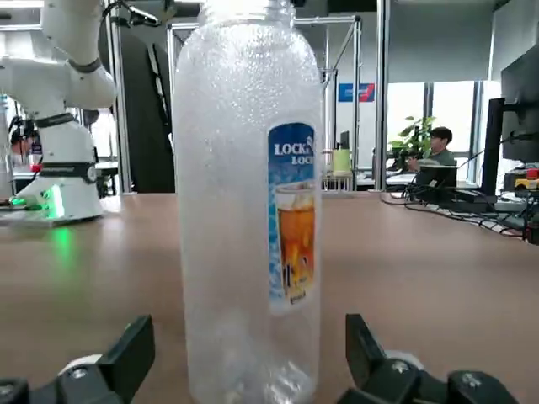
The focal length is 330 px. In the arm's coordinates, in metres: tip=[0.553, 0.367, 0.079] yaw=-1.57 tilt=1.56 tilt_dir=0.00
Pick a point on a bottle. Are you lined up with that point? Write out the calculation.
Bottle: at (249, 203)
Spot straight below the gripper: below the picture
Offset right in the picture ≈ -0.002 m
Offset up in the picture ≈ 0.020 m
Picture right, in the arm's axes = (cos(yaw), sin(yaw)) = (cos(-1.57), sin(-1.57)) = (0.001, -1.000)
Picture up, in the arm's axes = (-sin(yaw), cos(yaw)) = (1.000, 0.001)
Move = offset right × picture right + offset up × picture up = -0.002 × (0.001, -1.000) + 0.020 × (1.000, 0.001) = (0.020, 0.002) m
Target = tip + move = (0.553, 0.367) + (0.020, 0.002) = (0.573, 0.369) m
Length of the move = √(0.020² + 0.002²) = 0.02010 m
Lined up (within 0.02 m)? 0.02010 ≥ 0.02, so no
